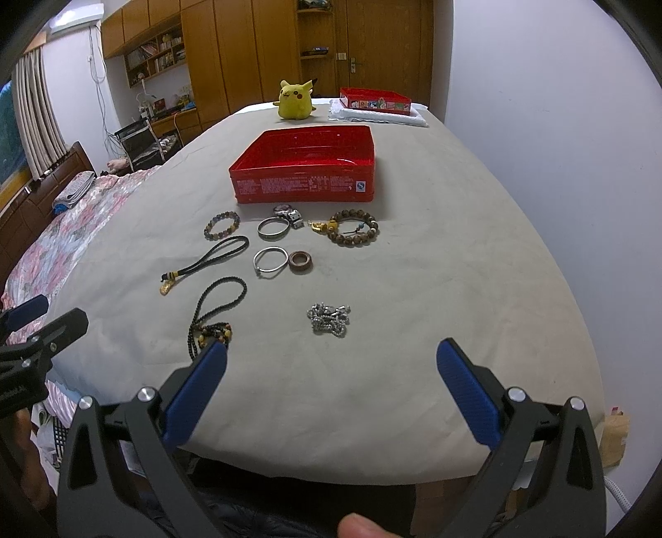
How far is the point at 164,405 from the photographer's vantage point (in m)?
0.060

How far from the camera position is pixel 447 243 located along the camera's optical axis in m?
0.340

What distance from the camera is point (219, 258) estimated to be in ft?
1.088

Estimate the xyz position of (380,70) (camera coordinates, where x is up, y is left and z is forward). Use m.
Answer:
(2.173, -0.518, 2.079)

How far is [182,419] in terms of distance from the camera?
2.52 inches

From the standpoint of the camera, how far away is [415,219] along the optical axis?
37.6 cm

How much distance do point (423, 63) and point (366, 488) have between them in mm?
3175

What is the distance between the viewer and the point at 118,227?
0.429 meters

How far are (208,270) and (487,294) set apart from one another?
1.211 ft

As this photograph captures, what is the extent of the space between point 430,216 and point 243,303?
1.006 feet

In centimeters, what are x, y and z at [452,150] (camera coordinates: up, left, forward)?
(34.3, -33.8, 60.1)

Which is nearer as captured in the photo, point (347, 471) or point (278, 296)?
point (347, 471)

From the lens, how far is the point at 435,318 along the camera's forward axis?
0.260m

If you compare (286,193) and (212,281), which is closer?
(212,281)

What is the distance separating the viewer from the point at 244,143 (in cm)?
66.2

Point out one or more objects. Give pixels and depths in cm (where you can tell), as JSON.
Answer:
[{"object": "brown ring", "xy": [300, 262]}, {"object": "thin silver bangle", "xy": [270, 259]}, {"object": "open red tin box", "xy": [304, 184], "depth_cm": 39.5}]

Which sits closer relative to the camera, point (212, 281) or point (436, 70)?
point (212, 281)

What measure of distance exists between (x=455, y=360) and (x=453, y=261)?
10.12 inches
